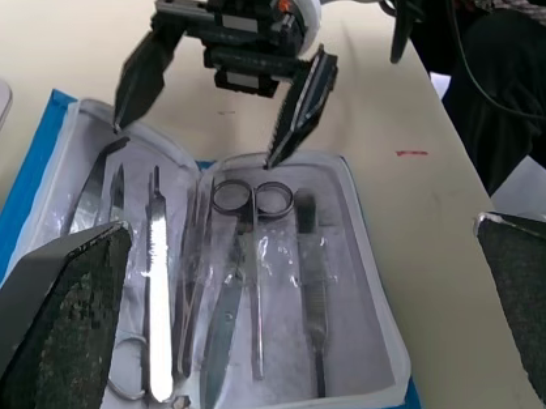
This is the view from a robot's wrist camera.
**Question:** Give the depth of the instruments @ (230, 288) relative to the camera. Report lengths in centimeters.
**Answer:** 24.5 centimeters

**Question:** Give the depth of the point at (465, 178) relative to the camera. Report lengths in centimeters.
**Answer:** 32.4 centimeters

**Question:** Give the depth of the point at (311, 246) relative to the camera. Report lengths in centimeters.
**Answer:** 26.8 centimeters

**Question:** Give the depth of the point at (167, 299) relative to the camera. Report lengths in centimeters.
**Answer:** 23.3 centimeters

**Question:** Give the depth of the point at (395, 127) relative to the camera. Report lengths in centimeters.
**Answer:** 36.0 centimeters

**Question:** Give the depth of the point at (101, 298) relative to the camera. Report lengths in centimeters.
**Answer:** 8.3 centimeters

